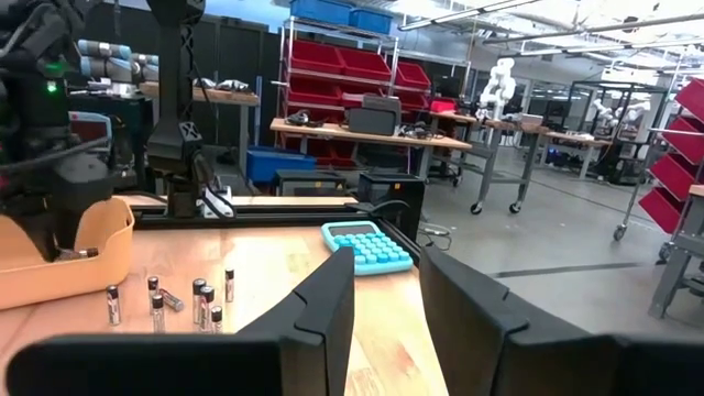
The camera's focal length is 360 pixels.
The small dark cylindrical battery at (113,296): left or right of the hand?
left

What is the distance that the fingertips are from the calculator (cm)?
approximately 43.6 cm

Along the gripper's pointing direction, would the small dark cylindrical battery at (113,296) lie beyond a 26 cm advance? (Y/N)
N

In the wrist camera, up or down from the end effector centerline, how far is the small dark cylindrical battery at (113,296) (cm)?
down: 16.5 cm

